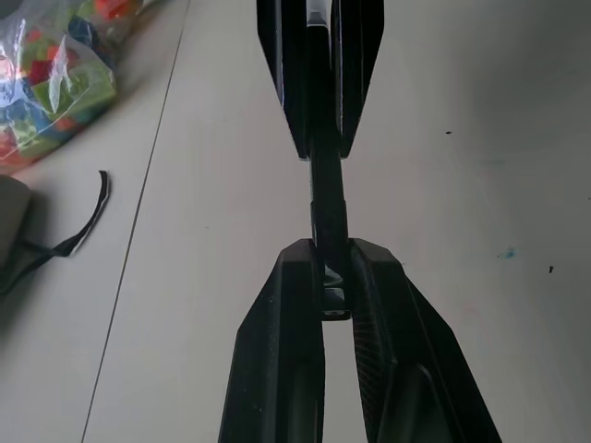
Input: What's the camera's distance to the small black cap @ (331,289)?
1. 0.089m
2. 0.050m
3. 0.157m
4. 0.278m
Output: 1
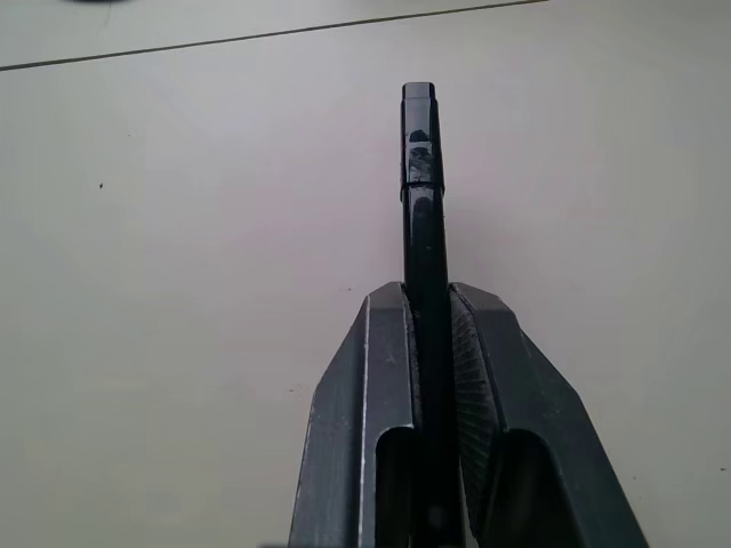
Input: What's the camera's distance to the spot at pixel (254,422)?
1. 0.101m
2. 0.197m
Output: 1
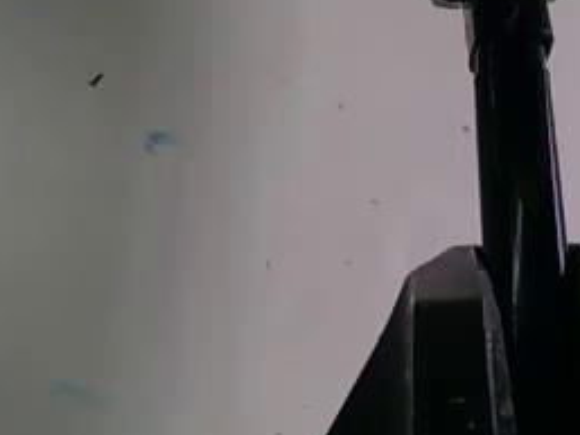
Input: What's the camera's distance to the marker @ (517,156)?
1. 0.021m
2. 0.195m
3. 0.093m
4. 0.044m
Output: 3
